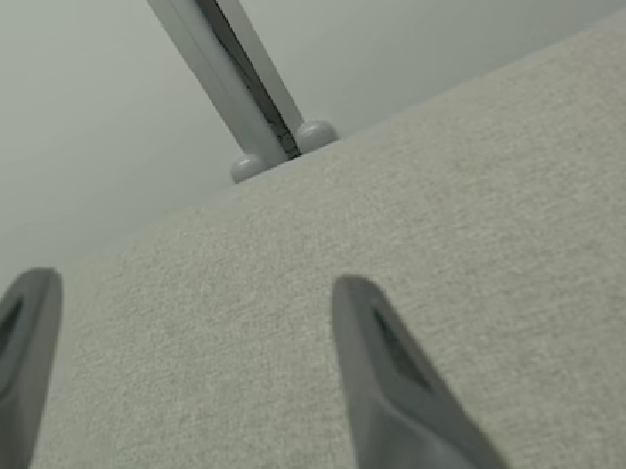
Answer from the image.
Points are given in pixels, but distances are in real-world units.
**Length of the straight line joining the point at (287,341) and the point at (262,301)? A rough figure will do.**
33 mm.

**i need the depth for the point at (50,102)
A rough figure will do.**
666 mm.

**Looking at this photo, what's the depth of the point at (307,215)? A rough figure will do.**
344 mm.

